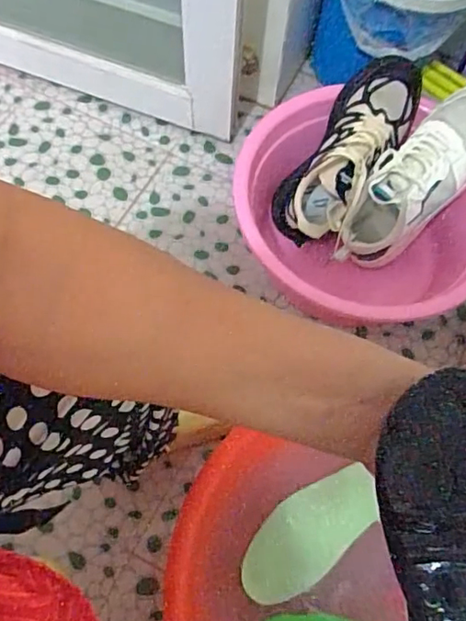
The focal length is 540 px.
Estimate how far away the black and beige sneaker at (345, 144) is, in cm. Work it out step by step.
Edges: (408, 59), (291, 240)
True size across the line of sight ≈ 33.0 cm
Apparent size = √((408 - 291)² + (240 - 59)²) = 216 px
Distance = focal length · true size / apparent size = 540 · 33.0 / 216 = 82.5 cm
